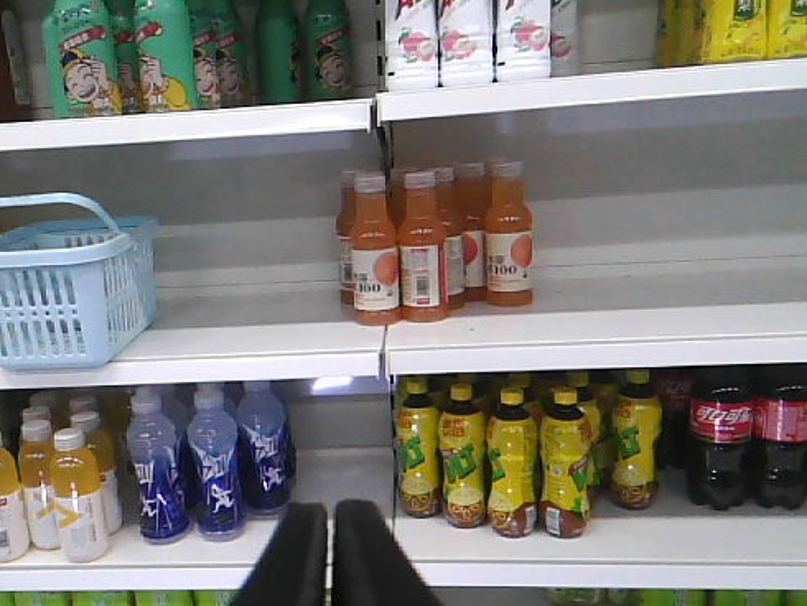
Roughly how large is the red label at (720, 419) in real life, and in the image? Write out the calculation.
Physical span ~ 5.5 cm
Edge pixels: (719, 442), (722, 403)
Apparent span = sqrt((722 - 719)**2 + (442 - 403)**2) = 39 px
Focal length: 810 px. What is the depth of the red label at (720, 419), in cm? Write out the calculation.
Depth = focal length * physical span / apparent span = 810 * 5.5 / 39 = 114.2 cm
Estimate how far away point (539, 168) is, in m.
1.250
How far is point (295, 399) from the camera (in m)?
1.199
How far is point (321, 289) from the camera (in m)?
1.251
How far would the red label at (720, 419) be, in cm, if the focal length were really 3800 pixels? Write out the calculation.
Depth = focal length * physical span / apparent span = 3800 * 5.5 / 39 = 535.9 cm
